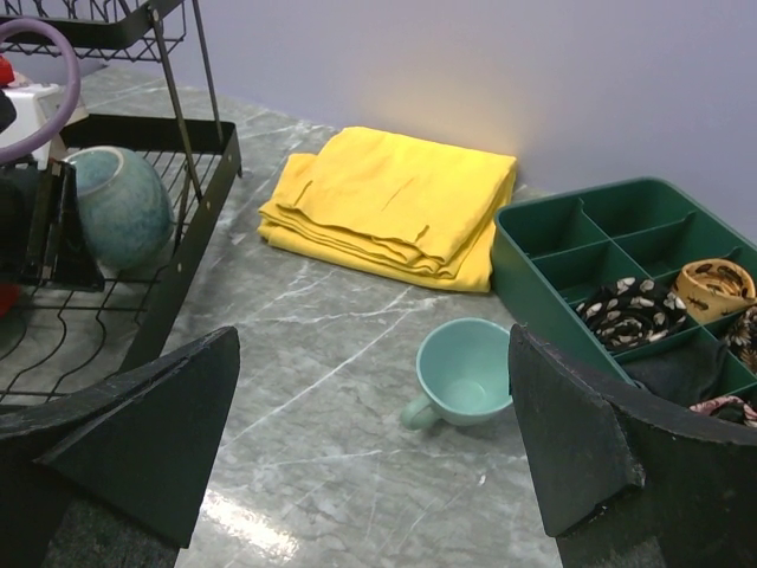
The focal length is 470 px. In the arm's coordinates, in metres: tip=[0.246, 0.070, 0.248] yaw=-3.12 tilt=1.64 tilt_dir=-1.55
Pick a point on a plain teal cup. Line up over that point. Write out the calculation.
Plain teal cup: pixel (461, 363)
Spot straight below the gripper: (368, 550)
Error right in the image ≈ 0.078 m
Error up in the image ≈ 0.143 m
Image right, in the arm's axes = (cos(yaw), sin(yaw)) = (cos(-3.12), sin(-3.12)) = (-1.000, -0.022)
Image up, in the arm's axes = (-sin(yaw), cos(yaw)) = (0.022, -1.000)
Move = error right * image right + error up * image up = 0.078 * (-1.000, -0.022) + 0.143 * (0.022, -1.000) = (-0.075, -0.145) m
Goal = tip + move = (0.246, 0.070) + (-0.075, -0.145) = (0.171, -0.075) m
Length of the move = sqrt((-0.075)^2 + (-0.145)^2) = 0.163 m
Lined up before moving (within 0.02 m)? 0.163 >= 0.02, so no
